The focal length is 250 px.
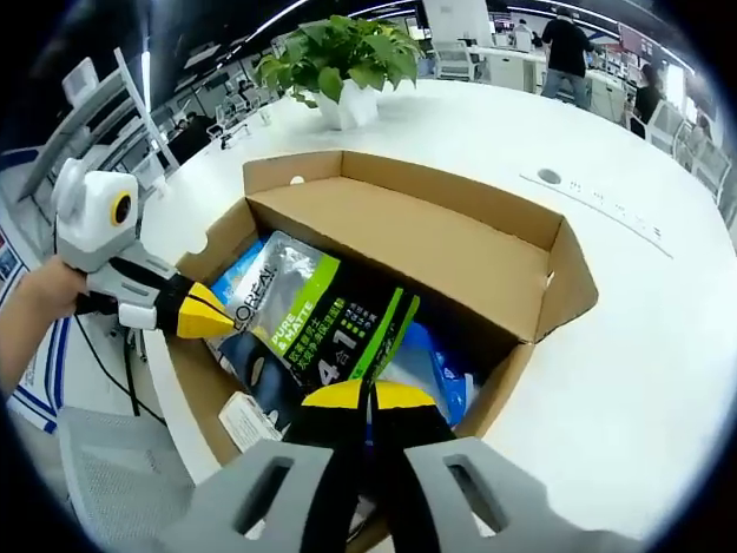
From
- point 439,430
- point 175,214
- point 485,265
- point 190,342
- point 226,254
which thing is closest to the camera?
point 439,430

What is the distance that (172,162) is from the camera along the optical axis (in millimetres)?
1345

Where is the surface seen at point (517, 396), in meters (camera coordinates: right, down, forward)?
(0.115, 0.094, 0.151)

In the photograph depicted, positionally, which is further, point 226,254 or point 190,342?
point 226,254

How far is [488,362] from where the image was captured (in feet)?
0.413

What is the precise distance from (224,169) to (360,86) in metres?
0.508

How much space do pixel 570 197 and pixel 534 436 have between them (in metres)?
0.302

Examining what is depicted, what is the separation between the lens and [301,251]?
0.184 meters

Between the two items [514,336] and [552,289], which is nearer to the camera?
[514,336]

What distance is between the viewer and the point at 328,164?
1.048ft

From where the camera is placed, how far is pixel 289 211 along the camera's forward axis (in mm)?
203

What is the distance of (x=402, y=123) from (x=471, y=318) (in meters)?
0.512

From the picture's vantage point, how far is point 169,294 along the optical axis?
5.76 inches

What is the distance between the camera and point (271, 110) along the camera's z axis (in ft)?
3.500

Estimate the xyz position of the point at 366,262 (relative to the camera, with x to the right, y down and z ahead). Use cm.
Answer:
(-0.1, -0.9, 15.4)

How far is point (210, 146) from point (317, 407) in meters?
1.509

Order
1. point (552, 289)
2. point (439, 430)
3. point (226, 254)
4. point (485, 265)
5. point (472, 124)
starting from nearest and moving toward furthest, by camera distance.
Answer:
point (439, 430)
point (552, 289)
point (485, 265)
point (226, 254)
point (472, 124)

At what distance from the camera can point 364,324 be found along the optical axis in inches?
5.55

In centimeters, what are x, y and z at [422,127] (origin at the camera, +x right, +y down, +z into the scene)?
(11.3, -30.9, 44.3)

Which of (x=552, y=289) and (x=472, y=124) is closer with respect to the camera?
(x=552, y=289)

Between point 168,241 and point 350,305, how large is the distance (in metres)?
0.594

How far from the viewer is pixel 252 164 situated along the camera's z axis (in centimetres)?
24.0

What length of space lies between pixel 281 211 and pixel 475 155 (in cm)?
31.9
